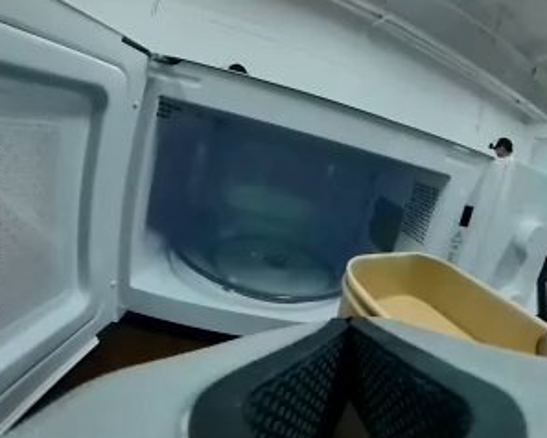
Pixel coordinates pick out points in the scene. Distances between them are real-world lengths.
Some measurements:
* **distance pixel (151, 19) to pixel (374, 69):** 3.0 meters
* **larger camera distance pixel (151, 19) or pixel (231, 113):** pixel (151, 19)
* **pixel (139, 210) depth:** 0.3 meters
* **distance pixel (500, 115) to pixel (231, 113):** 5.3 meters
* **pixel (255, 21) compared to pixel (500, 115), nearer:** pixel (255, 21)
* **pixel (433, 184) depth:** 0.3 meters
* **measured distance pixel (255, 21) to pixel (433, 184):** 3.7 meters
